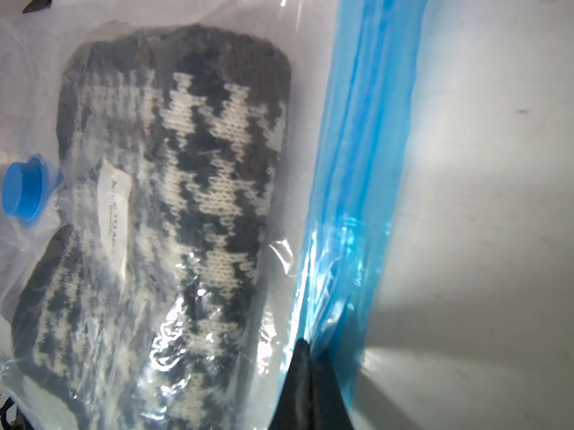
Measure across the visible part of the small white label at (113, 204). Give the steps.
True size ≈ 4.5 cm
Endpoints: (109, 265), (116, 168)
Size in the image = √((116 - 109)² + (265 - 168)²) = 97 px
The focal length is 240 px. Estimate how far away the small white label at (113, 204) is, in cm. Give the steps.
Depth = focal length × true size / size in the image = 240 × 4.5 / 97 = 11.1 cm
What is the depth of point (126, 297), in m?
0.11
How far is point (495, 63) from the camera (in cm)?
6.3
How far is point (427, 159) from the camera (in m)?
0.07
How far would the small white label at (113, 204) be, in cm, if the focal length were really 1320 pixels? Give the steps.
Depth = focal length × true size / size in the image = 1320 × 4.5 / 97 = 61.2 cm
